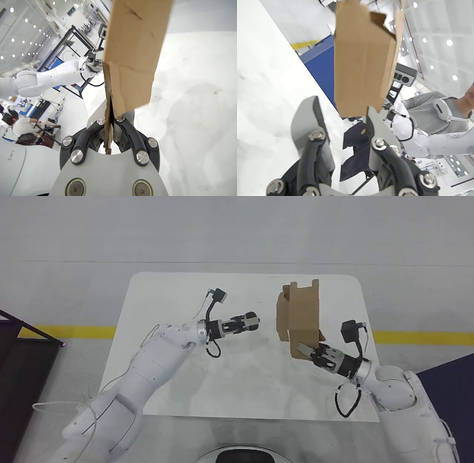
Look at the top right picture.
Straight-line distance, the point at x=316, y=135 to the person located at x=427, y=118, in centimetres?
Roughly 103 cm
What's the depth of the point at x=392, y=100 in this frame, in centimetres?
Roughly 39 cm
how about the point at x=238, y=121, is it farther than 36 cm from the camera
No
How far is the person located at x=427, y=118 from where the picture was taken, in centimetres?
Roughly 95 cm
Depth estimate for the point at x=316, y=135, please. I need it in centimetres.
Roughly 9 cm
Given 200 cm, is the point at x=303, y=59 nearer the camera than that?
Yes
